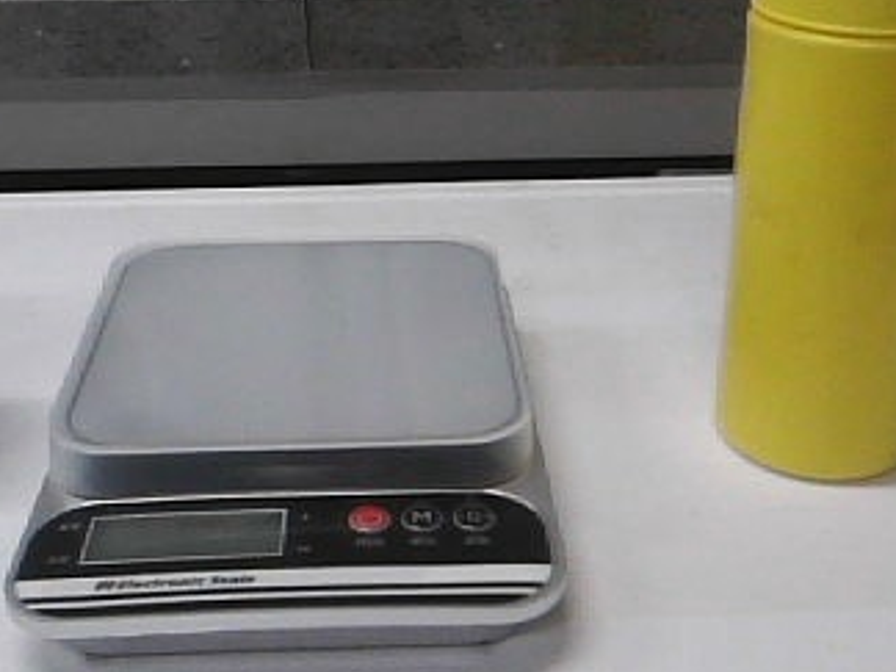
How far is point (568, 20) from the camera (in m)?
0.633
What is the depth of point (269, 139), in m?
0.674
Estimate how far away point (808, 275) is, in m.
0.399
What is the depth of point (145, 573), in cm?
35.4
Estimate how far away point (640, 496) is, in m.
0.422
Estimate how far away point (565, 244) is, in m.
0.604
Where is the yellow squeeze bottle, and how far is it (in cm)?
(866, 15), 36.9 cm
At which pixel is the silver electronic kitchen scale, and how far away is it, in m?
(206, 496), 0.385 m
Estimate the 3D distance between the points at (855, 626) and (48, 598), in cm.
21.4
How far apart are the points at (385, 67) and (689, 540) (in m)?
0.318
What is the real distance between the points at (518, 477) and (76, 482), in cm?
12.7
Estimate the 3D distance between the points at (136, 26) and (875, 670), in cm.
43.3
